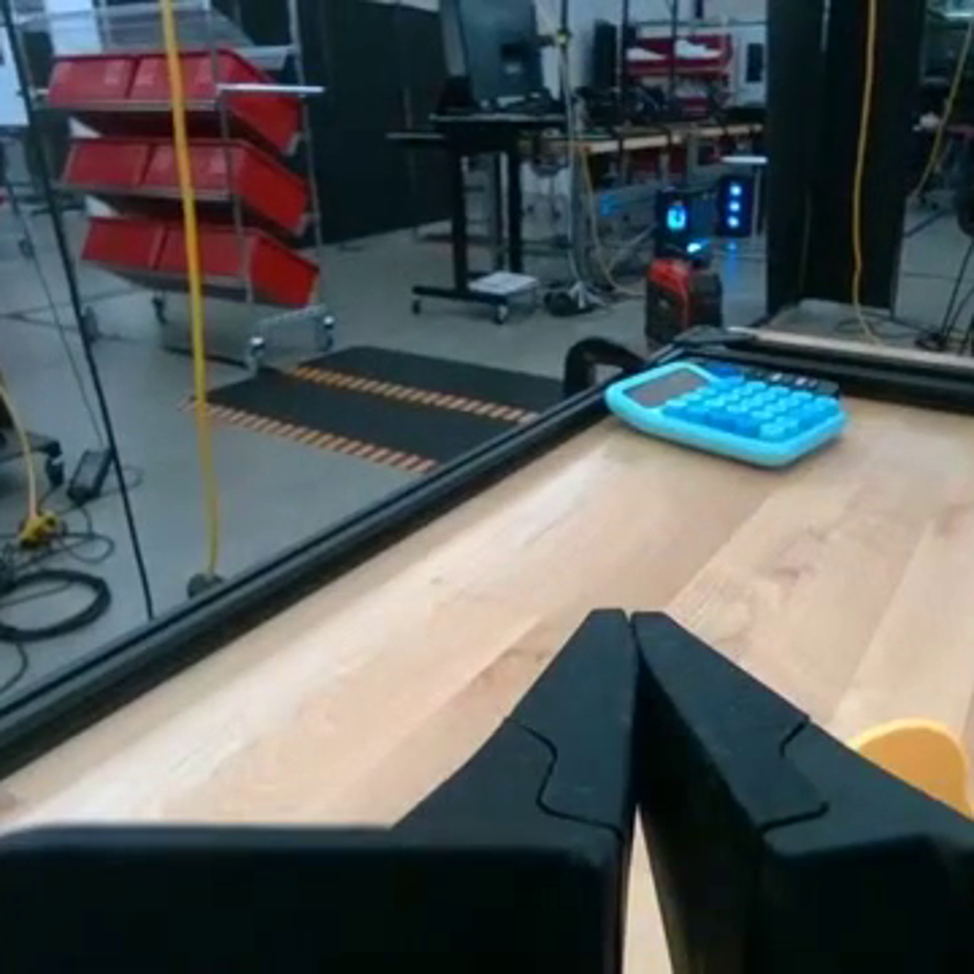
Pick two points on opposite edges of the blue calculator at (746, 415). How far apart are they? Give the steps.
Real size ≈ 17.0 cm
Opposite edges: (607, 392), (839, 431)
Size in pixels = √((839 - 607)² + (431 - 392)²) = 235 px
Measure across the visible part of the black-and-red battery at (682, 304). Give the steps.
Real size ≈ 32.8 cm
Opposite edges: (645, 304), (721, 304)
Size in pixels = 721 - 645 = 76 px
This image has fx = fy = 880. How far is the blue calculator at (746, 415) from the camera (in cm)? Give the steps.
Depth = focal length · real size / size in pixels = 880 · 17.0 / 235 = 63.7 cm
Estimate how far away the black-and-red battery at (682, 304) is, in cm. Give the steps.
Depth = focal length · real size / size in pixels = 880 · 32.8 / 76 = 379.8 cm
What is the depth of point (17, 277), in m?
4.272
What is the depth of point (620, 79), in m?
4.615
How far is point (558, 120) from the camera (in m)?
4.149
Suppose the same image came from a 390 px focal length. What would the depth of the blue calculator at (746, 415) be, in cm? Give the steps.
Depth = focal length · real size / size in pixels = 390 · 17.0 / 235 = 28.2 cm
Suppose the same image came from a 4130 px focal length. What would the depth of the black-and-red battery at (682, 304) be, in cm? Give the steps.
Depth = focal length · real size / size in pixels = 4130 · 32.8 / 76 = 1782.4 cm
